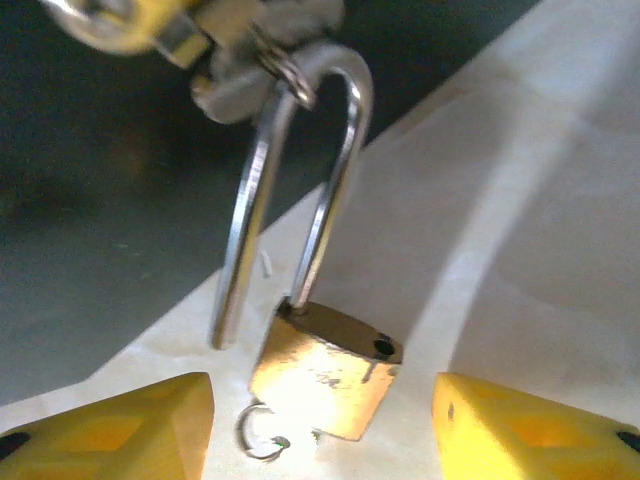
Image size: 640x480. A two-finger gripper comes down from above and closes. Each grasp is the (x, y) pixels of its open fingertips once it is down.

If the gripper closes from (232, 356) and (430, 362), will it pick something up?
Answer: No

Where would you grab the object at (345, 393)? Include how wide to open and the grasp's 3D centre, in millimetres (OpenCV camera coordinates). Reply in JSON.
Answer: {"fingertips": [[237, 459], [416, 268]], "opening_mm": 71, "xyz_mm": [0, 32, 102]}

